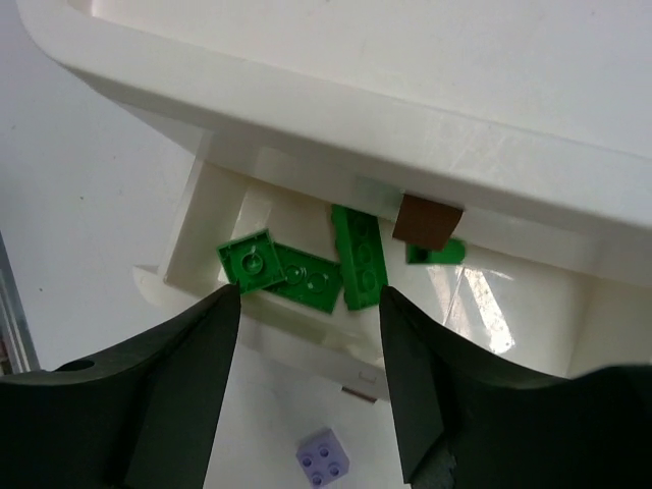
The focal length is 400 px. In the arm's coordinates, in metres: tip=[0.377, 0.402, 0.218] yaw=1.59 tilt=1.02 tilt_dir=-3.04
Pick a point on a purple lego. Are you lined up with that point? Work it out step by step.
Purple lego: pixel (322, 458)
Going straight down, the gripper lands at: (335, 297)
Gap right in the picture ≈ -0.017 m
Gap up in the picture ≈ -0.128 m
Picture right, in the arm's axes = (cos(yaw), sin(yaw)) = (cos(1.59), sin(1.59)) = (-0.019, 1.000)
Picture up, in the arm's axes = (-sin(yaw), cos(yaw)) = (-1.000, -0.019)
Move = gap right × picture right + gap up × picture up = -0.017 × (-0.019, 1.000) + (-0.128) × (-1.000, -0.019) = (0.128, -0.015) m
New position = tip + move = (0.377, 0.402) + (0.128, -0.015) = (0.505, 0.387) m
Length of the move = √(0.128² + (-0.015)²) = 0.129 m
Lined up (within 0.02 m)? 0.129 ≥ 0.02, so no
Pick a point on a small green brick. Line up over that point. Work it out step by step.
Small green brick: pixel (250, 259)
Going straight down, the gripper lands at: (335, 297)
Gap right in the picture ≈ -0.049 m
Gap up in the picture ≈ 0.022 m
Picture right, in the arm's axes = (cos(yaw), sin(yaw)) = (cos(1.59), sin(1.59)) = (-0.019, 1.000)
Picture up, in the arm's axes = (-sin(yaw), cos(yaw)) = (-1.000, -0.019)
Move = gap right × picture right + gap up × picture up = -0.049 × (-0.019, 1.000) + 0.022 × (-1.000, -0.019) = (-0.021, -0.049) m
New position = tip + move = (0.377, 0.402) + (-0.021, -0.049) = (0.356, 0.353) m
Length of the move = √((-0.021)² + (-0.049)²) = 0.053 m
Lined up before the move (within 0.02 m)? 0.053 ≥ 0.02, so no
